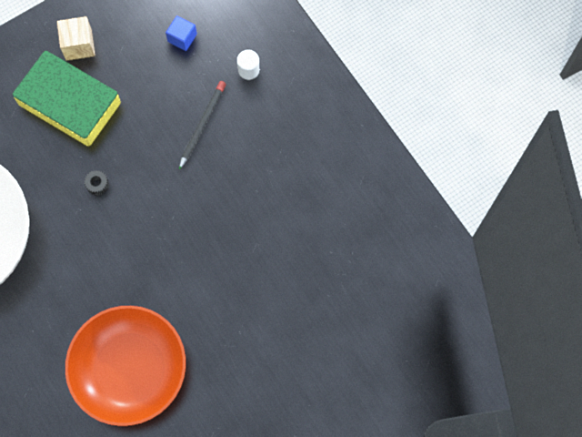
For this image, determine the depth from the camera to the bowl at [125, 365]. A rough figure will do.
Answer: 1.2 m
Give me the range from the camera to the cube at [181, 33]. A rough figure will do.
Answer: 1.3 m
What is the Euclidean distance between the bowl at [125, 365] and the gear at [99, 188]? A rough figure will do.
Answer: 0.2 m
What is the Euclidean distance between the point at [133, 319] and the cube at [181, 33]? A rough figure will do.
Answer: 0.4 m
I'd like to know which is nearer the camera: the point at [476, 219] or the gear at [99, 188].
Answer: the gear at [99, 188]
